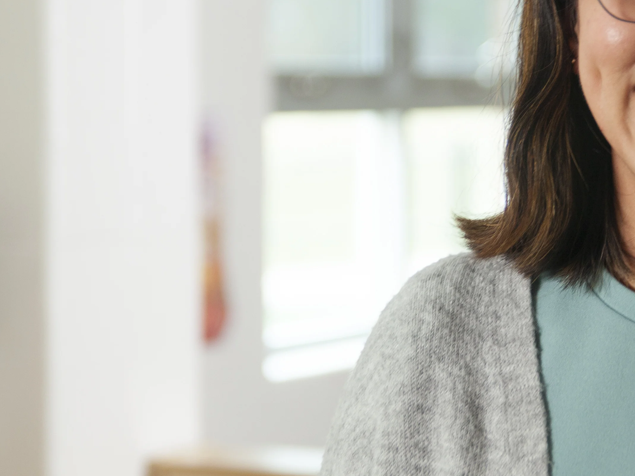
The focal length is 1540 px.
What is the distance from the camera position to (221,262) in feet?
12.6

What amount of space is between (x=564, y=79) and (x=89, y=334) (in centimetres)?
154

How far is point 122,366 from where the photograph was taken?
2616 mm

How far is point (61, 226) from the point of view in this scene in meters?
2.48

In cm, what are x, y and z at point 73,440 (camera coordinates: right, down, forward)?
(-38, 32, 253)

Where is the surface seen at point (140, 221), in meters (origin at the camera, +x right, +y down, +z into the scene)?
(-0.29, -0.03, 2.63)

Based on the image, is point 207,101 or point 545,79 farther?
point 207,101

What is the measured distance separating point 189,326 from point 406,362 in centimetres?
166

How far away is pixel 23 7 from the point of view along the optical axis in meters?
2.46

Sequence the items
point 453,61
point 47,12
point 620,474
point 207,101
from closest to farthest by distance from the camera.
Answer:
point 620,474 < point 47,12 < point 207,101 < point 453,61

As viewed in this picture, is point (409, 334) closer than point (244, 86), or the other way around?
point (409, 334)

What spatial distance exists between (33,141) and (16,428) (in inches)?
18.0

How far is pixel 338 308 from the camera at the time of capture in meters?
4.56

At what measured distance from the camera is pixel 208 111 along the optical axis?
376cm

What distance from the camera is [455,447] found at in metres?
1.08

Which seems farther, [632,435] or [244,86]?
[244,86]

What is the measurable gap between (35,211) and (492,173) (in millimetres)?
2437

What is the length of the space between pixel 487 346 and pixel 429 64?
369 cm

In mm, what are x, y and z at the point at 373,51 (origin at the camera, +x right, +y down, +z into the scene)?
(165, -557, 4579)

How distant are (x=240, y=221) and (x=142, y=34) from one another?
1.31 meters

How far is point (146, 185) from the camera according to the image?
2.63 m

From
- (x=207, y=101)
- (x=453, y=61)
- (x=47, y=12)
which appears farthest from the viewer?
(x=453, y=61)

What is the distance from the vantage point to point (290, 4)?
427 centimetres
